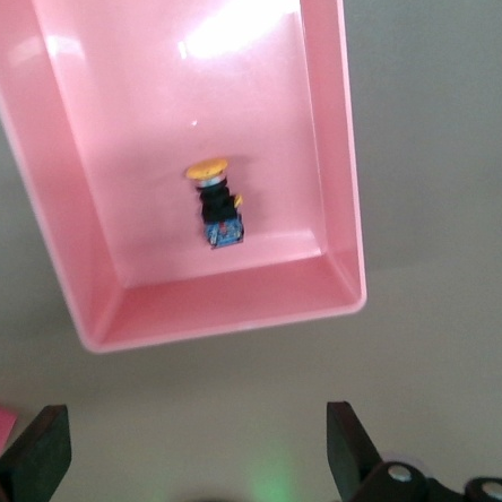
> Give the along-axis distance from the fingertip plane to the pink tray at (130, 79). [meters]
around 0.252 meters
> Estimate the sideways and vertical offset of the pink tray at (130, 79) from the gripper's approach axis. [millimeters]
left 74 millimeters; up 186 millimeters
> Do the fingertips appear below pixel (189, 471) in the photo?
no
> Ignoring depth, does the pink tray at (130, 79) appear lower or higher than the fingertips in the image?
higher
